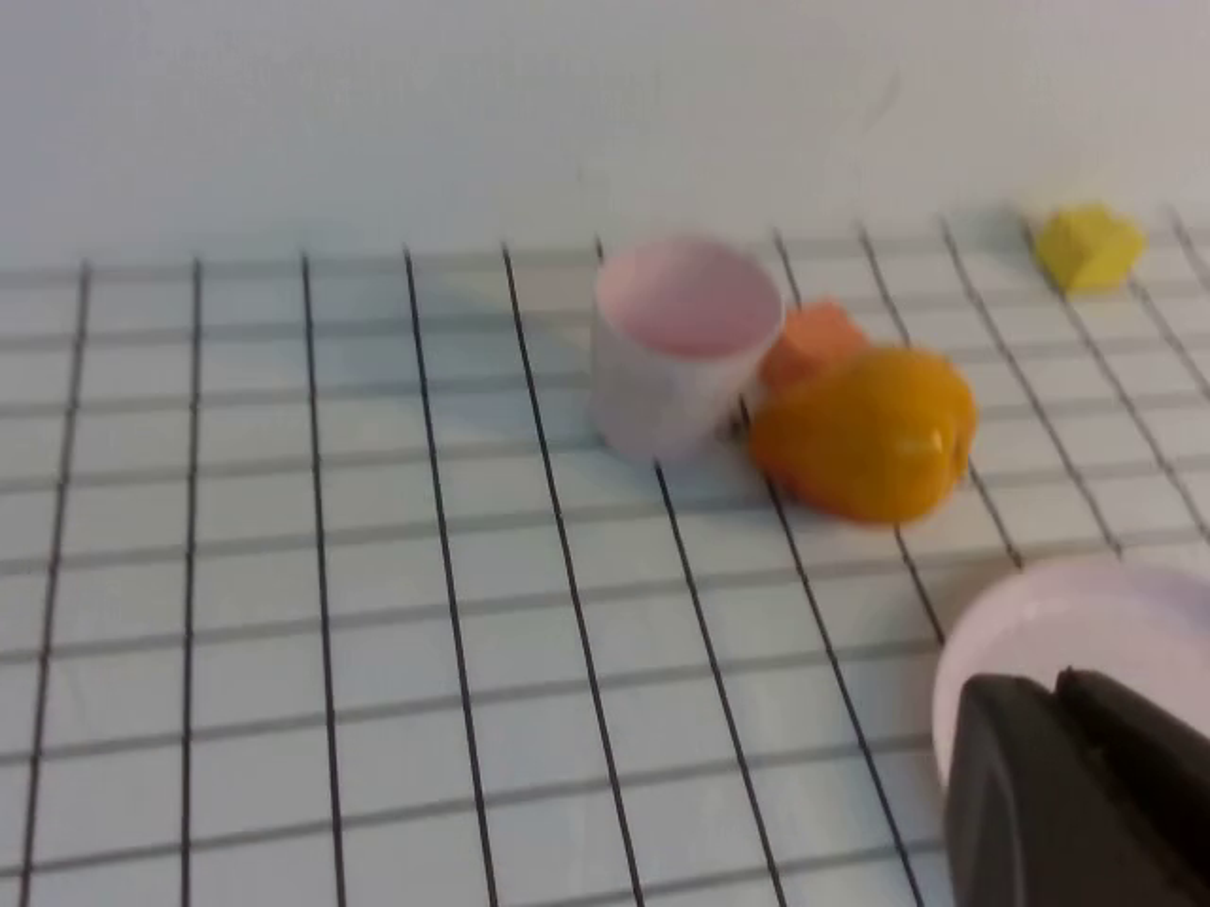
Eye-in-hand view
width of the orange at [866, 443]: 84 millimetres
lens-to-plate distance: 461 millimetres
